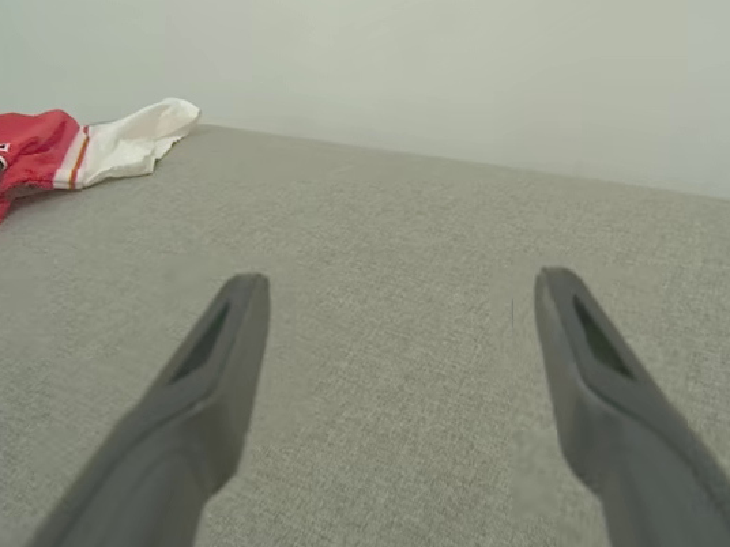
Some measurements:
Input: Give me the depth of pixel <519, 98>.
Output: around 21.8 inches
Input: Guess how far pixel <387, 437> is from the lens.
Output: around 9.5 inches
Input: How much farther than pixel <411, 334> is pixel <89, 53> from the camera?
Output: around 20.9 inches
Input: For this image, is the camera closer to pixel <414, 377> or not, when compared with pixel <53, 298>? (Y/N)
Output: Y
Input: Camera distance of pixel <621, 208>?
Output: around 14.4 inches
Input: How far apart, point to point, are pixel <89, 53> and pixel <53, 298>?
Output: around 22.5 inches
